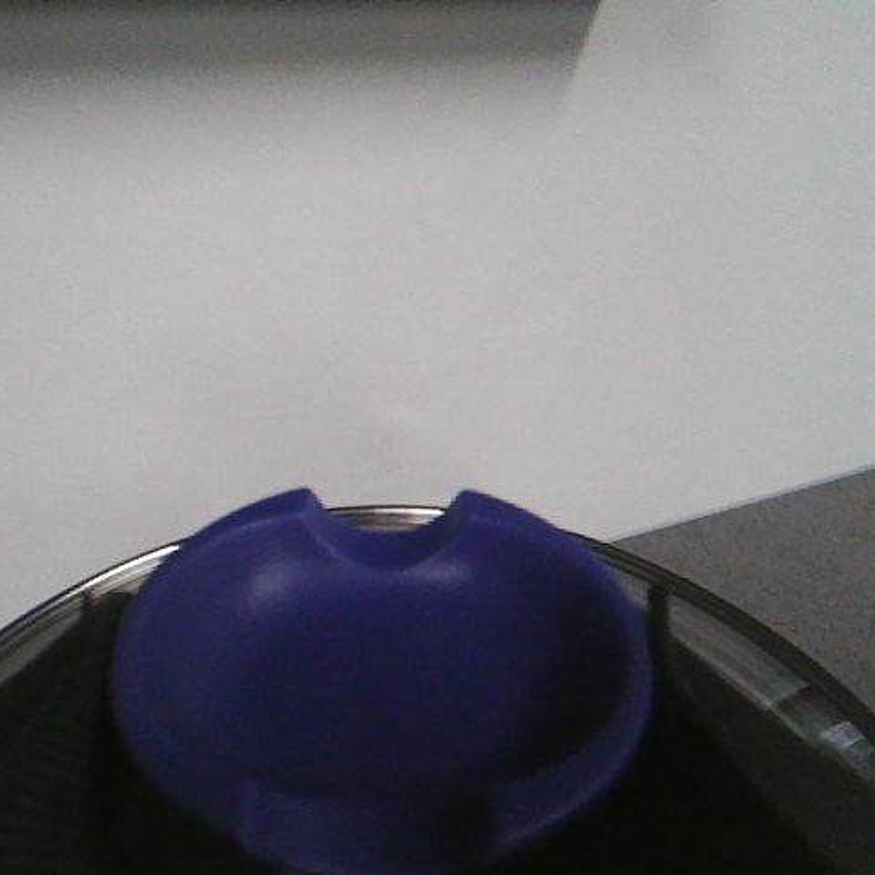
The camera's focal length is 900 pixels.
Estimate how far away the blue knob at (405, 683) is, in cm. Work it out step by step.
Physical span ≈ 5.3 cm
Opposite edges: (112, 677), (649, 688)
Apparent span = sqrt((649 - 112)^2 + (688 - 677)^2) = 537 px
Distance from the camera = focal length * physical span / apparent span = 900 * 5.3 / 537 = 8.9 cm
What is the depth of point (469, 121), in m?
0.383
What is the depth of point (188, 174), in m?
0.341
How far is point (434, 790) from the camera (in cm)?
9.0
